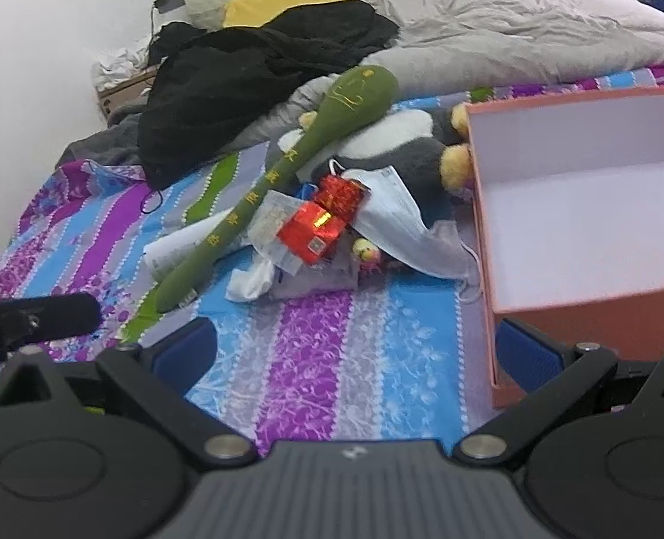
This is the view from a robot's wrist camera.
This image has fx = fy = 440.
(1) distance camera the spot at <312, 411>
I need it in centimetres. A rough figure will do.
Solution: ~38 centimetres
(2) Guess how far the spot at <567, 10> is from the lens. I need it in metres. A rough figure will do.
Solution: ~0.87 metres
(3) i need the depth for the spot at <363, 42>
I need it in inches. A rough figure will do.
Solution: ~37 inches
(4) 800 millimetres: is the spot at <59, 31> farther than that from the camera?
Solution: yep
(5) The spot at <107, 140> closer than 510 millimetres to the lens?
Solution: nope
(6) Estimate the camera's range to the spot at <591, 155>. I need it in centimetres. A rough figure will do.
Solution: ~50 centimetres
